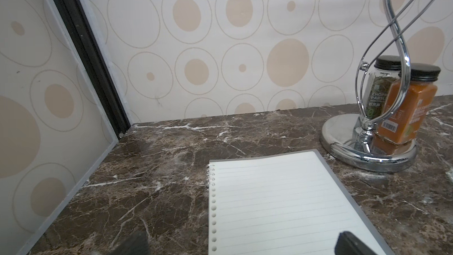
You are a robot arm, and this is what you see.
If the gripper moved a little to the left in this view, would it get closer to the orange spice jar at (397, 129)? no
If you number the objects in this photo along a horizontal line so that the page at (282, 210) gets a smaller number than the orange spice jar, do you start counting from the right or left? left
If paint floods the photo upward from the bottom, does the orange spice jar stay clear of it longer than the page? yes
